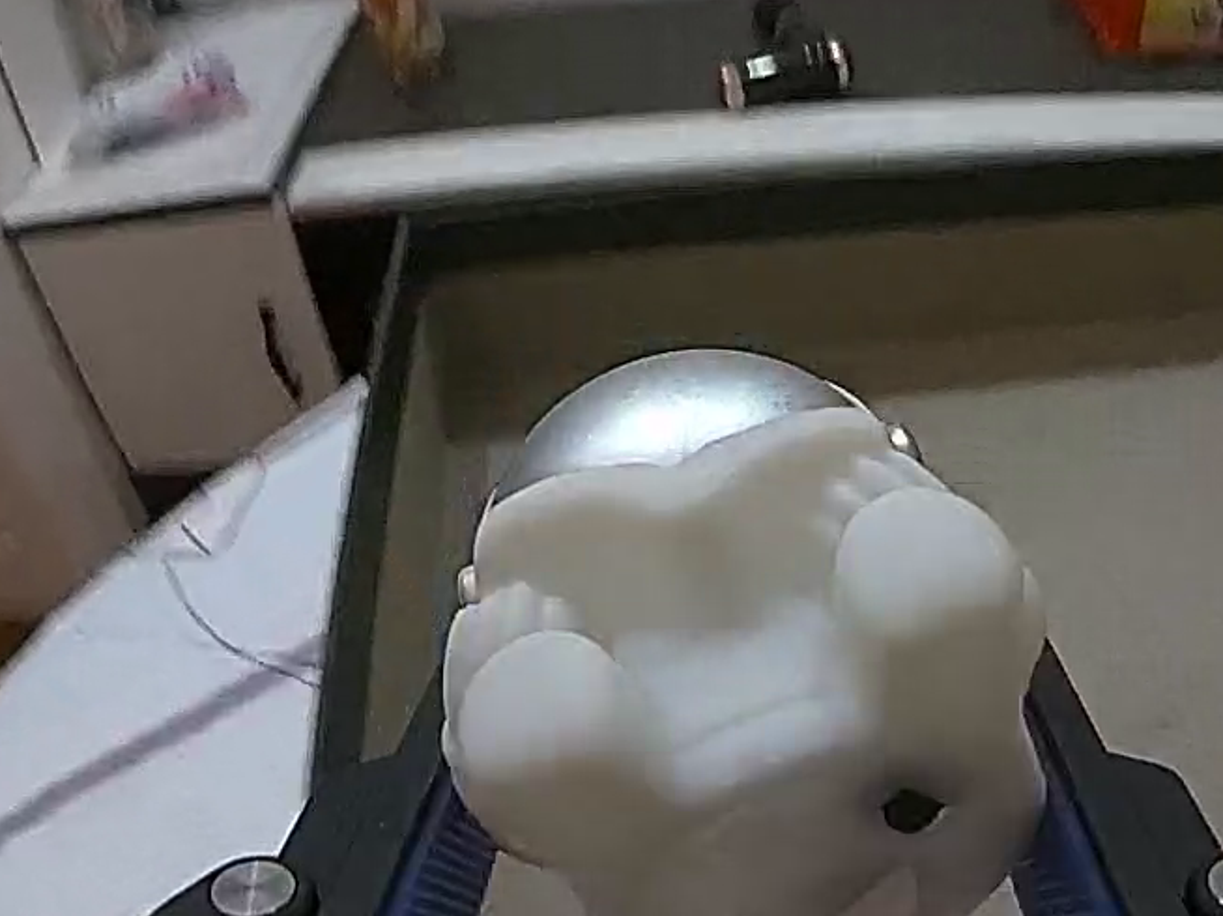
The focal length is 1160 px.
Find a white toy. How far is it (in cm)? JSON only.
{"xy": [745, 707], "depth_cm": 7.8}
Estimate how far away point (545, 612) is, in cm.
8.3
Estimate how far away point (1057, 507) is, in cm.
26.8
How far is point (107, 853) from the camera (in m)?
0.206
